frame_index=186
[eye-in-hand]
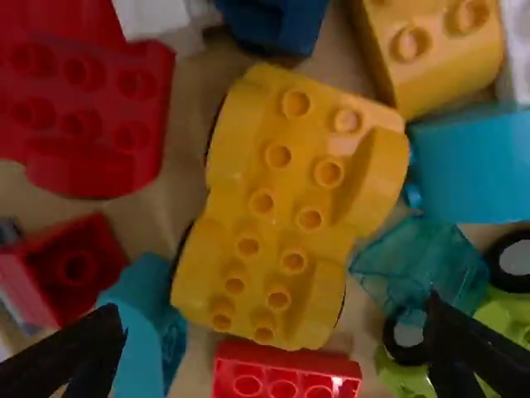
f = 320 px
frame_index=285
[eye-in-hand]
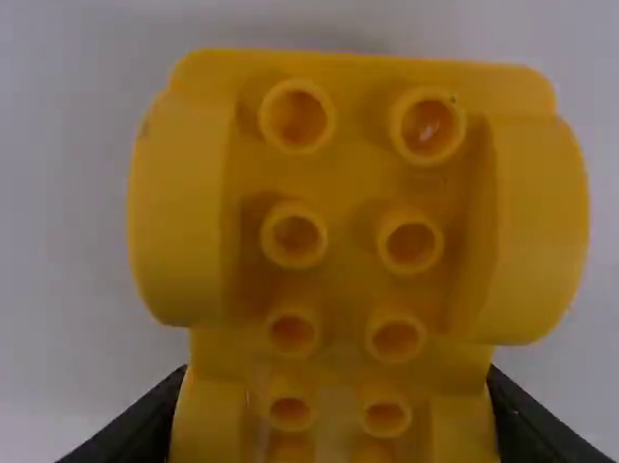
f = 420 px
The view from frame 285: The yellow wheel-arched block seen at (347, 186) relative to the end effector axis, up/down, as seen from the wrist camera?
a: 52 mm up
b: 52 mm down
a: 52 mm up
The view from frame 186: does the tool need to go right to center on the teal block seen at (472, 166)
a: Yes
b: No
a: Yes
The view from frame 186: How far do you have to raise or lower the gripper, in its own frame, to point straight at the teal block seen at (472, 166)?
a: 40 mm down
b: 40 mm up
b: 40 mm up
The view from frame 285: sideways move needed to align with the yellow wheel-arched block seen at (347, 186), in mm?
2 mm to the right
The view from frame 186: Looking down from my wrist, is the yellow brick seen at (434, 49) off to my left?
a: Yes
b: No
b: No
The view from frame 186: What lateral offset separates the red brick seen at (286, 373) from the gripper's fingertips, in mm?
6 mm to the right
